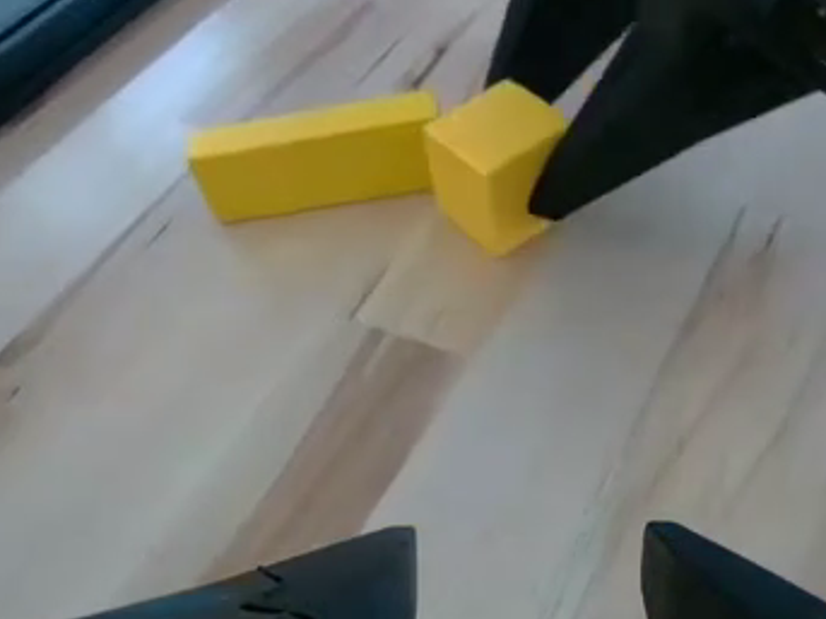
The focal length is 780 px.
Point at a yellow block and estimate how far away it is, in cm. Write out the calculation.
Position in the image: (333, 155)
Endpoints: (308, 111), (325, 205)
Apparent size = √((325 - 308)² + (205 - 111)²) = 96 px
Actual size ≈ 2.7 cm
Distance = focal length · actual size / apparent size = 780 · 2.7 / 96 = 21.9 cm
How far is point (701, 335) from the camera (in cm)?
19.4
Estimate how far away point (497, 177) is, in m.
0.20
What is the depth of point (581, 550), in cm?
16.7
